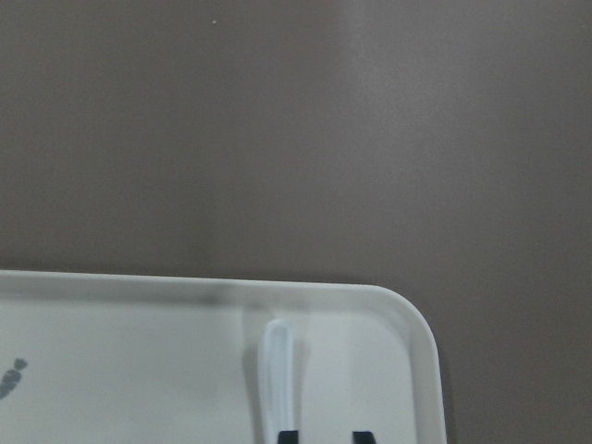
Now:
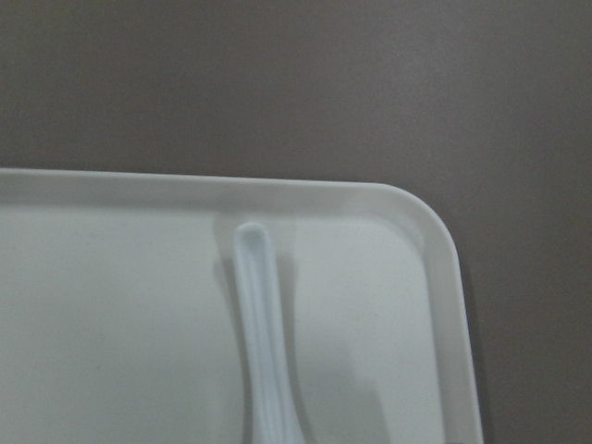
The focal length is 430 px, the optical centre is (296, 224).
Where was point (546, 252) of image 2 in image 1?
[514, 343]
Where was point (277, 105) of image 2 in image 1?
[286, 208]
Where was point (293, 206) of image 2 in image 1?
[298, 302]
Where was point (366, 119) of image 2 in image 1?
[363, 221]
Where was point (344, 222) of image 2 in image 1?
[342, 316]
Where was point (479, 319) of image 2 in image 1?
[455, 404]
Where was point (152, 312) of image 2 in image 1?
[175, 398]
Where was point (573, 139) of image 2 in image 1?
[540, 239]
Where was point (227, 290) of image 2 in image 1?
[239, 379]
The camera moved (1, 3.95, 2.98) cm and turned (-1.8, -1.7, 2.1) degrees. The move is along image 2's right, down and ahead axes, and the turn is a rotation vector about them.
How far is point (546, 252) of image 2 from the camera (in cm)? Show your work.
Match in image 1: (514, 343)
Lens distortion: small
Corrected for the turn = (514, 343) rotated by (1.8, 1.7, -2.1) degrees = (533, 322)
Shift in y = 322 - 252 = 70 px
Pixels from centre = 322 - 224 = 98 px
Depth = (focal length × move down - pixels from centre × move ahead) / shift = (430 × 3.95 - 98 × 2.98) / 70 = (1698.5 - 292.04) / 70 = 1406.46 / 70 = 20.1 cm
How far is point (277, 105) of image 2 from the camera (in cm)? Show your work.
Match in image 1: (286, 208)
Lens distortion: small
Corrected for the turn = (286, 208) rotated by (1.8, 1.7, -2.1) degrees = (298, 195)
Shift in y = 195 - 105 = 90 px
Pixels from centre = 195 - 224 = -29 px
Depth = (focal length × move down - pixels from centre × move ahead) / shift = (430 × 3.95 - (-29) × 2.98) / 90 = (1698.5 - (-86.42)) / 90 = 1784.92 / 90 = 19.8 cm
